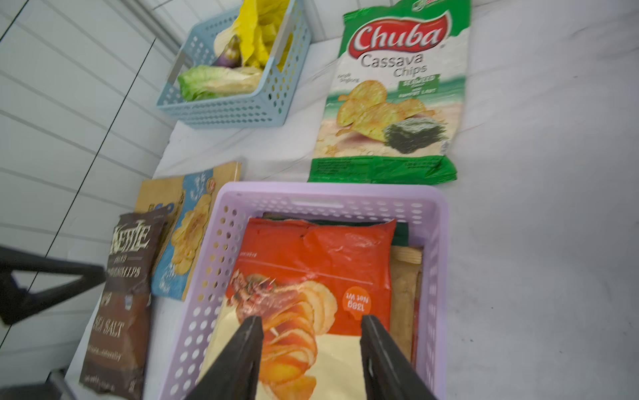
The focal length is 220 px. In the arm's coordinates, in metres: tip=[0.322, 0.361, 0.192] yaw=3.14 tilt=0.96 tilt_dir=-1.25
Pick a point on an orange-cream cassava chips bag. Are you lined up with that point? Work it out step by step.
Orange-cream cassava chips bag: pixel (311, 275)
Where the gripper would land if lowered straight down: (378, 317)
Gap right in the picture ~ -0.054 m
Gap up in the picture ~ 0.036 m
Picture right, in the arm's axes = (cos(yaw), sin(yaw)) = (cos(3.14), sin(3.14)) = (-1.000, 0.002)
Picture up, in the arm's axes = (-sin(yaw), cos(yaw)) = (-0.002, -1.000)
Move = gap right * picture right + gap up * picture up = -0.054 * (-1.000, 0.002) + 0.036 * (-0.002, -1.000) = (0.054, -0.036) m
Target = tip + move = (0.322, 0.361) + (0.054, -0.036) = (0.376, 0.325) m
Length of the move = sqrt(0.054**2 + (-0.036)**2) = 0.065 m
Lined up (within 0.02 m)? 0.065 >= 0.02, so no
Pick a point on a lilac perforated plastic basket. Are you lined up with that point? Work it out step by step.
Lilac perforated plastic basket: pixel (338, 202)
Where the gripper would land if lowered straight down: (378, 317)
Gap right in the picture ~ -0.019 m
Gap up in the picture ~ 0.102 m
Picture right, in the arm's axes = (cos(yaw), sin(yaw)) = (cos(3.14), sin(3.14)) = (-1.000, 0.002)
Picture up, in the arm's axes = (-sin(yaw), cos(yaw)) = (-0.002, -1.000)
Move = gap right * picture right + gap up * picture up = -0.019 * (-1.000, 0.002) + 0.102 * (-0.002, -1.000) = (0.019, -0.102) m
Target = tip + move = (0.322, 0.361) + (0.019, -0.102) = (0.341, 0.259) m
Length of the move = sqrt(0.019**2 + (-0.102)**2) = 0.104 m
Lined up (within 0.02 m)? 0.104 >= 0.02, so no
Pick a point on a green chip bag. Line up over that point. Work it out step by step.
Green chip bag: pixel (393, 107)
Where the gripper would land if lowered straight down: (378, 317)
Gap right in the picture ~ 0.052 m
Gap up in the picture ~ 0.236 m
Picture right, in the arm's axes = (cos(yaw), sin(yaw)) = (cos(3.14), sin(3.14)) = (-1.000, 0.002)
Picture up, in the arm's axes = (-sin(yaw), cos(yaw)) = (-0.002, -1.000)
Move = gap right * picture right + gap up * picture up = 0.052 * (-1.000, 0.002) + 0.236 * (-0.002, -1.000) = (-0.052, -0.236) m
Target = tip + move = (0.322, 0.361) + (-0.052, -0.236) = (0.270, 0.125) m
Length of the move = sqrt((-0.052)**2 + (-0.236)**2) = 0.242 m
Lined up before moving (within 0.02 m)? 0.242 >= 0.02, so no
